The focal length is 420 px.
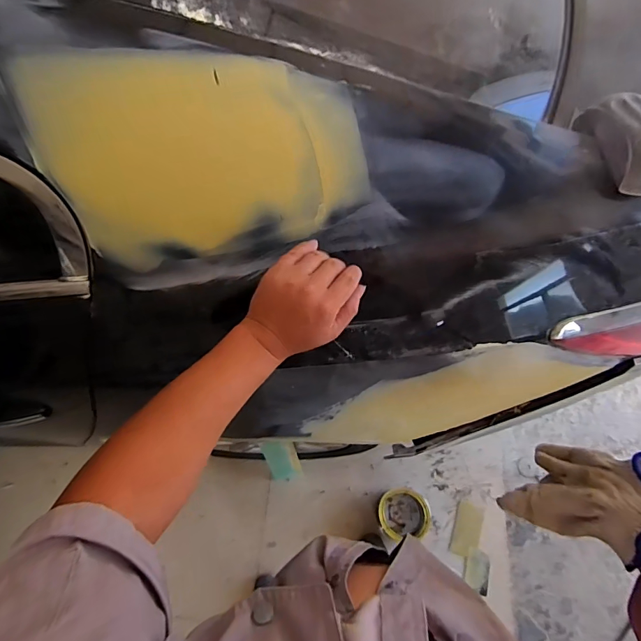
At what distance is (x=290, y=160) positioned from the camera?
482mm

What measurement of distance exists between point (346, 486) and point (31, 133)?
4.472 feet

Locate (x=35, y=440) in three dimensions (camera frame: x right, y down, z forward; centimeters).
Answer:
(-88.6, 37.4, 130.7)

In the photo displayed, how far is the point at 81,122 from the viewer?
44.0cm

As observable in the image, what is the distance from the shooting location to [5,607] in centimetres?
25.0

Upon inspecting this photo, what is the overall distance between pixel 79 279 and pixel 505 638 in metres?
0.65

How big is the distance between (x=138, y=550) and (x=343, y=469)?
4.132ft

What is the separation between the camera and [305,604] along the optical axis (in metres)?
0.27

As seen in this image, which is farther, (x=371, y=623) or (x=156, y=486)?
(x=156, y=486)

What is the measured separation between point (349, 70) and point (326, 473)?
4.316ft

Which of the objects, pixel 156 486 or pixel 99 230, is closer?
pixel 156 486

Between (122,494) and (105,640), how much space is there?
0.12 m

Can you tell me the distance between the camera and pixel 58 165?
457 millimetres

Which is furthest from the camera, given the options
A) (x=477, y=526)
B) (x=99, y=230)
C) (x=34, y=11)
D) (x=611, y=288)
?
(x=477, y=526)

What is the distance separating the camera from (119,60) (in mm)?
420

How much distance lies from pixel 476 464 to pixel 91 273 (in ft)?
4.65

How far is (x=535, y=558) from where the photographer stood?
141.6cm

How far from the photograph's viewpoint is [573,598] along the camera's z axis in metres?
1.38

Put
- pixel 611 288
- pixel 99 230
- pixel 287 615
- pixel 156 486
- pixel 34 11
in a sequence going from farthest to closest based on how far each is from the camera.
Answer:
pixel 611 288
pixel 99 230
pixel 34 11
pixel 156 486
pixel 287 615

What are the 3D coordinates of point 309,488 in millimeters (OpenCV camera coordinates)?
(-38, 597, 1495)

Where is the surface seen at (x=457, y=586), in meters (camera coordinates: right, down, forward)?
(0.146, 0.285, 0.450)

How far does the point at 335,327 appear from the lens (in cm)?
46.0

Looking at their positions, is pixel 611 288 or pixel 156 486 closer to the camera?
pixel 156 486
